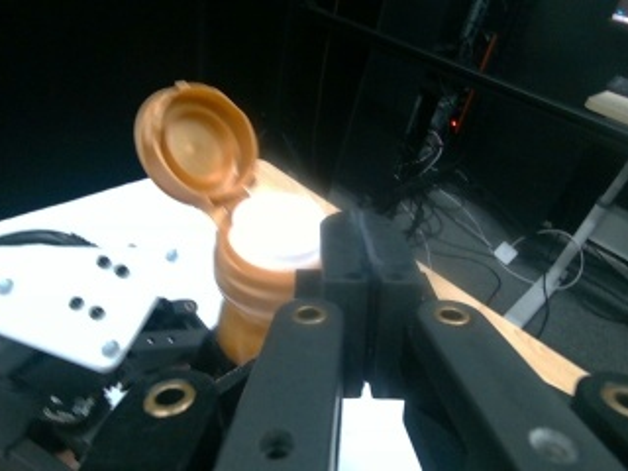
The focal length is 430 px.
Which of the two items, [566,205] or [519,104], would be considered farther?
[566,205]

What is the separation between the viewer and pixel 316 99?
4.664ft

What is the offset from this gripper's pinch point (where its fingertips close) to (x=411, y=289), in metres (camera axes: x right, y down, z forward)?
(0.007, 0.003, -0.034)

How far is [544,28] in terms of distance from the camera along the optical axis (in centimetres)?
153.2

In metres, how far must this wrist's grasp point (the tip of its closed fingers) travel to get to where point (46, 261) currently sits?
0.096

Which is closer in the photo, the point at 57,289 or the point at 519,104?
the point at 57,289

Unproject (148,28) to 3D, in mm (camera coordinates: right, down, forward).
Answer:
(-422, -529, 1089)

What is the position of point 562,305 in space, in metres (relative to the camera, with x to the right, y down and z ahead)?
(0.906, 0.254, 1.531)

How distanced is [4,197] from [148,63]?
494mm

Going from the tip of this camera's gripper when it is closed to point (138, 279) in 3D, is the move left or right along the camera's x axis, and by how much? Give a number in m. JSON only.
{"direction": "left", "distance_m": 0.073}

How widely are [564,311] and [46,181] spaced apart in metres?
1.694

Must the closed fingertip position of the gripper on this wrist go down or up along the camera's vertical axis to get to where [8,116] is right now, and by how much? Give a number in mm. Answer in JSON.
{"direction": "up", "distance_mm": 277}

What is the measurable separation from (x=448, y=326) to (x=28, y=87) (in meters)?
1.179

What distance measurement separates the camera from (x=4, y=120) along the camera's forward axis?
3.197ft

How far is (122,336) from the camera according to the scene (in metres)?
0.138

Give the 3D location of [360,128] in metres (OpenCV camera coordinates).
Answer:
(0.170, -0.390, 1.554)

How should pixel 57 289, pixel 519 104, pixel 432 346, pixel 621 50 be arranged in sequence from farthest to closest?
pixel 621 50
pixel 519 104
pixel 57 289
pixel 432 346

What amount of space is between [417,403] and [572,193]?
1.659m

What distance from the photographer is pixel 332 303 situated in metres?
0.081

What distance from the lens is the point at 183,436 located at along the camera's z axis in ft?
0.168

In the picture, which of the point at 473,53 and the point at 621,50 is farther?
the point at 473,53

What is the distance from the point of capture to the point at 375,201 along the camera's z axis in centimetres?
171.8

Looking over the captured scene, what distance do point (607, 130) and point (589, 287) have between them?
40.45 inches

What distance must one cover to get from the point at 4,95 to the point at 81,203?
2.208 feet

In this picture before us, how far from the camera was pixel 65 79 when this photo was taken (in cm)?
101.7

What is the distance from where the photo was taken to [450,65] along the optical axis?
1.037m

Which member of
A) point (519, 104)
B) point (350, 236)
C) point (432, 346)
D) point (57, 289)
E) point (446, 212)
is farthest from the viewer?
point (446, 212)
